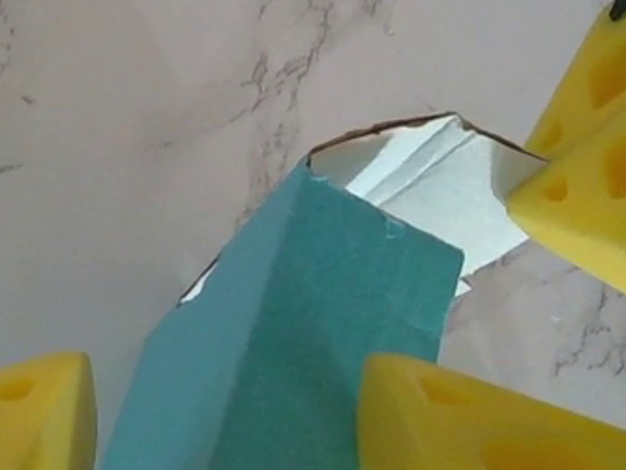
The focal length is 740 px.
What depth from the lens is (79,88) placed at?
0.226m

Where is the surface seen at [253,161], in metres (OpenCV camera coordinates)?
(-0.021, -0.025, 0.251)

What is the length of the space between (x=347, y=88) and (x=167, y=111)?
7.5cm

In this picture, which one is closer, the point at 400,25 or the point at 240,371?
the point at 240,371

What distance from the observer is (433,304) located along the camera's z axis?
10.6cm

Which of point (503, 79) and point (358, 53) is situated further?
point (503, 79)

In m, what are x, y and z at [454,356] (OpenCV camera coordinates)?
(0.048, 0.042, 0.269)

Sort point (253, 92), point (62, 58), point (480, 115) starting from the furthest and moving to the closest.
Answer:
point (480, 115)
point (253, 92)
point (62, 58)

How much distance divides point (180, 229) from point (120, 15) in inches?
3.05

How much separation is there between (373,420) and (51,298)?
141 mm

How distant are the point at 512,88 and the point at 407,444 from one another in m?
0.274

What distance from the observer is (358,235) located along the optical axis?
104mm

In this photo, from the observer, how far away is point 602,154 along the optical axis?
115mm

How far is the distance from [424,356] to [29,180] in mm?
149

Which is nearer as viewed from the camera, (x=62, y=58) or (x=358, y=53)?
(x=62, y=58)

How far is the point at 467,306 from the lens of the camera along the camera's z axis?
27.9 centimetres

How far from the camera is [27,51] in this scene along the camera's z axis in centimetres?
22.0

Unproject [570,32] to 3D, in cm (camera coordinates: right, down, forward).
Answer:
(12.2, -9.7, 35.7)

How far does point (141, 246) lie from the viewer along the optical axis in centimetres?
22.3

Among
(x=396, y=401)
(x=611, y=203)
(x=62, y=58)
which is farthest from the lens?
(x=62, y=58)

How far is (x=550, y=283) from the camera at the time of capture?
303mm

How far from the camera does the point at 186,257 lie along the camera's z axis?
0.752 feet

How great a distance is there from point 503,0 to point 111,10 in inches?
7.40
